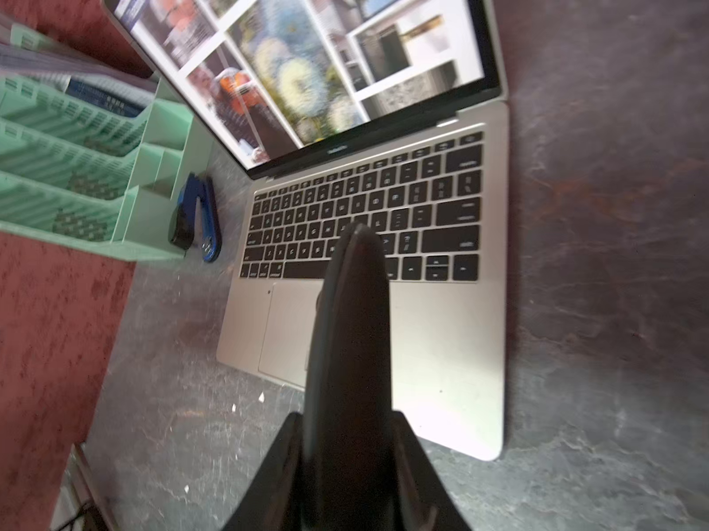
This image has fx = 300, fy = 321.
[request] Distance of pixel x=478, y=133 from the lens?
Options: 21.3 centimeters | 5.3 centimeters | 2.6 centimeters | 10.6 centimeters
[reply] 21.3 centimeters
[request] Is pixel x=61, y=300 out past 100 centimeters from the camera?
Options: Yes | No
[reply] No
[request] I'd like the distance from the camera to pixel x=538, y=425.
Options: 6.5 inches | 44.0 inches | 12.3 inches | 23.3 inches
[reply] 6.5 inches
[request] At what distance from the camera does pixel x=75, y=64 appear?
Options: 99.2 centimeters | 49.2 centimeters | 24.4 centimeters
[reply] 49.2 centimeters
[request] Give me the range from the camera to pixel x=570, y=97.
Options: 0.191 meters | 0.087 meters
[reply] 0.191 meters
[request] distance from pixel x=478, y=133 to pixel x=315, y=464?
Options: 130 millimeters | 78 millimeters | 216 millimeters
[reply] 216 millimeters
